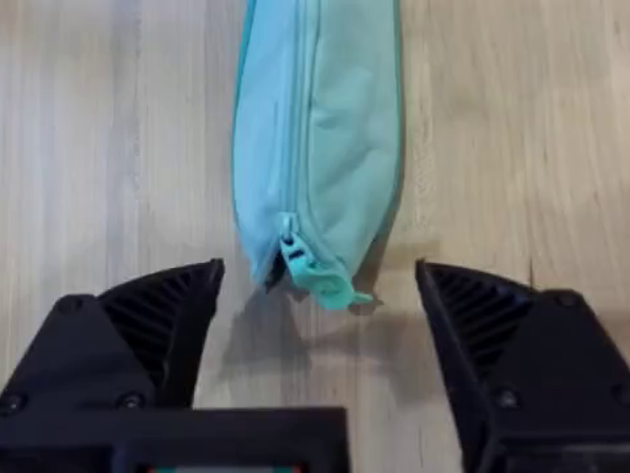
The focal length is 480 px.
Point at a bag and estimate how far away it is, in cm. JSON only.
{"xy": [316, 107], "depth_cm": 19.4}
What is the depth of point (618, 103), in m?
0.249
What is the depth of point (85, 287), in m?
0.306
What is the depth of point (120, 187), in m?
0.308
